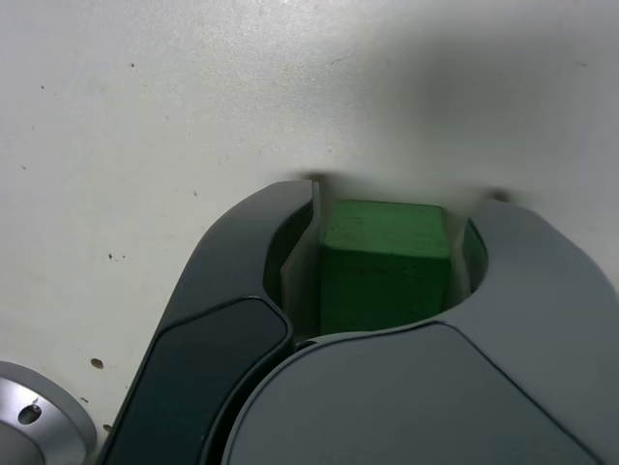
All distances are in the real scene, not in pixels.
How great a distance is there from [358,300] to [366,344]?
57 millimetres

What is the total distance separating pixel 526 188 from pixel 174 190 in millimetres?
136

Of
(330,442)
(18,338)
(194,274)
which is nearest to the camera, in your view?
(330,442)

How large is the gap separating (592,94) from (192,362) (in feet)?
0.436

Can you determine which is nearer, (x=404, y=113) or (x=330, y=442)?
(x=330, y=442)

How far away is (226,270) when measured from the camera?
0.083 metres

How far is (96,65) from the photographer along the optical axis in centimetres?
14.1

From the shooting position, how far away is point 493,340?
6.1 centimetres

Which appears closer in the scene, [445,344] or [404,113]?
[445,344]

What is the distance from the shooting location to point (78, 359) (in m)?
0.235

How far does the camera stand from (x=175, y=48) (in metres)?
0.132

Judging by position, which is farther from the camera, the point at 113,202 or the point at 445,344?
the point at 113,202

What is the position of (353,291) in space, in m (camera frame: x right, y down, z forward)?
(0.015, 0.018, 0.118)

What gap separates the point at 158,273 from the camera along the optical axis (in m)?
0.186

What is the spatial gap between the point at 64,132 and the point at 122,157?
1.06 inches

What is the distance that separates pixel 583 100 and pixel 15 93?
209 mm

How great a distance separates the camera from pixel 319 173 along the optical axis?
0.143 metres

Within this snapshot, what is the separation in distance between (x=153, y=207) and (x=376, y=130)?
10.2 centimetres

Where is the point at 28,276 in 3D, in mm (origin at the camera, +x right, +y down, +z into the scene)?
(-154, 24, 207)

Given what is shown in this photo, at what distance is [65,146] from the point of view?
0.529 feet

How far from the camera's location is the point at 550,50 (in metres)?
0.110

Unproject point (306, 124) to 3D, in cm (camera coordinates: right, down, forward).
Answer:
(0.0, -3.9, 13.5)

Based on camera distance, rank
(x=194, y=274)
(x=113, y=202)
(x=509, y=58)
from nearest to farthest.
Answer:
(x=194, y=274)
(x=509, y=58)
(x=113, y=202)
